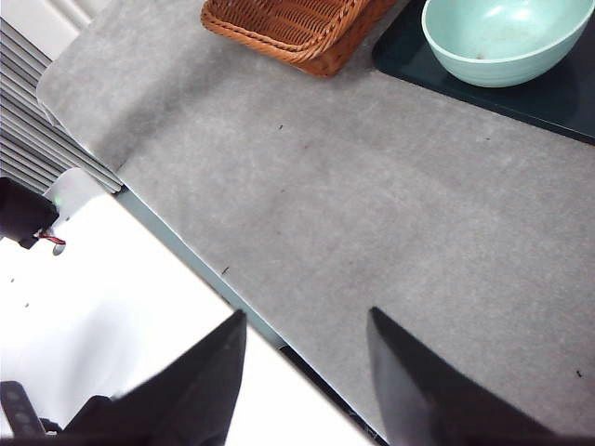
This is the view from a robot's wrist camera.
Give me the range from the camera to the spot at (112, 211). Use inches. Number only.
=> 19
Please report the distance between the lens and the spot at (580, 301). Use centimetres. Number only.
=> 26
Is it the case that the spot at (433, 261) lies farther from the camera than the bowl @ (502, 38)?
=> nope
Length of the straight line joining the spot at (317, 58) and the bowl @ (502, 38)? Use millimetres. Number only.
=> 161
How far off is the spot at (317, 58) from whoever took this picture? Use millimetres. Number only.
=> 385
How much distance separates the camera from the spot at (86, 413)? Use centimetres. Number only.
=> 34
